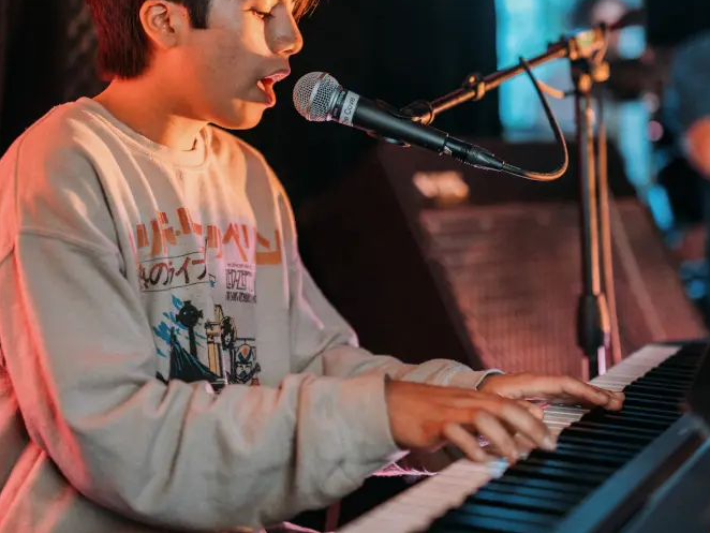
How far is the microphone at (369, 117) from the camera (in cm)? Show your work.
Edge pixels: (303, 75), (508, 174)
Real size parallel to the image plane ~ 30.0 cm
Apparent size = sqrt((508 - 303)**2 + (174 - 75)**2) = 228 px
Focal length ~ 1060 px
Distance from the camera = focal length * real size / apparent size = 1060 * 30.0 / 228 = 139.5 cm
